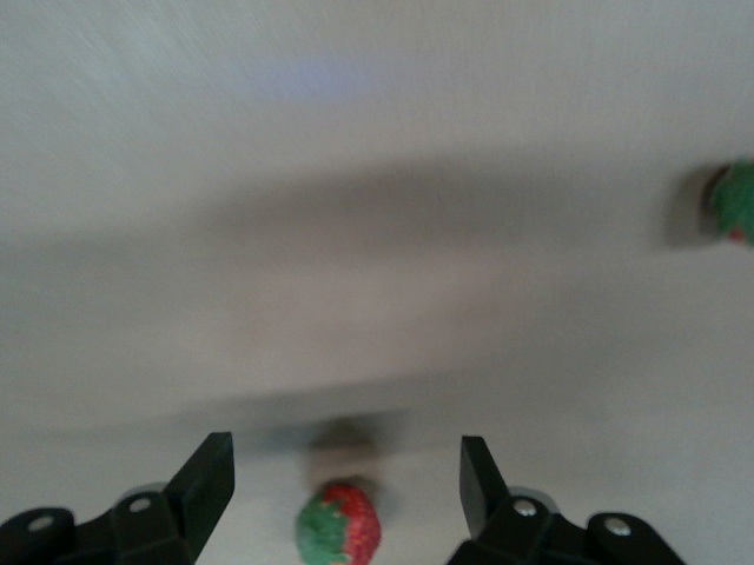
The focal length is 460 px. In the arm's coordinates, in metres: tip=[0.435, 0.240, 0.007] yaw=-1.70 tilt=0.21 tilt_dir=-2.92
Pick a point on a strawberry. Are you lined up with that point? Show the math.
Strawberry: at (339, 525)
Where the gripper would land: (349, 426)
Error right in the picture ≈ -0.004 m
Error up in the picture ≈ -0.029 m
Picture right, in the arm's axes = (cos(yaw), sin(yaw)) = (cos(-1.70), sin(-1.70)) = (-0.129, -0.992)
Picture up, in the arm's axes = (-sin(yaw), cos(yaw)) = (0.992, -0.129)
Move = error right × picture right + error up × picture up = -0.004 × (-0.129, -0.992) + (-0.029) × (0.992, -0.129) = (-0.028, 0.008) m
New position = tip + move = (0.435, 0.240) + (-0.028, 0.008) = (0.407, 0.248) m
Length of the move = √((-0.028)² + 0.008²) = 0.029 m
Lined up (within 0.02 m)? 0.029 ≥ 0.02, so no
